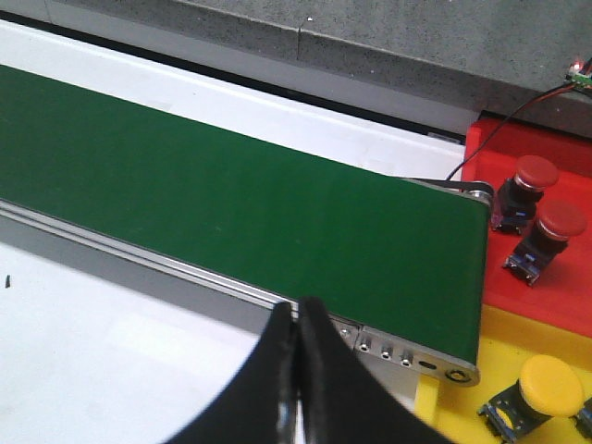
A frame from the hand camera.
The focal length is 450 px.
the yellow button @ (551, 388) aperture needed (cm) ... 3.6
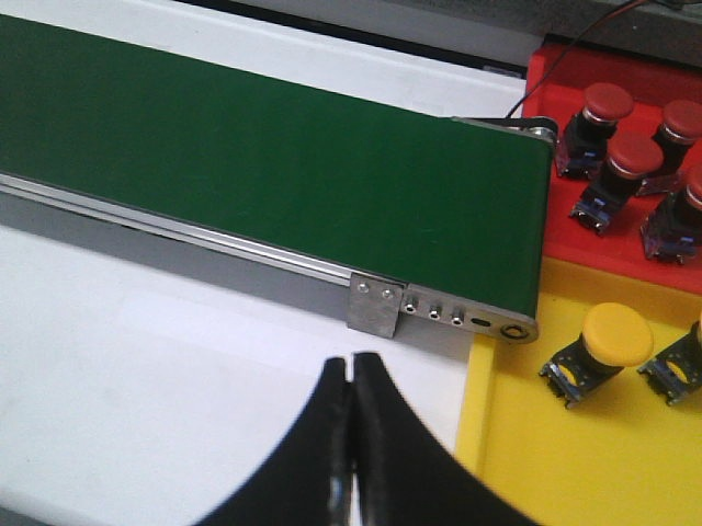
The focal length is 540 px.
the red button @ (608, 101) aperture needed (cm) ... 3.5
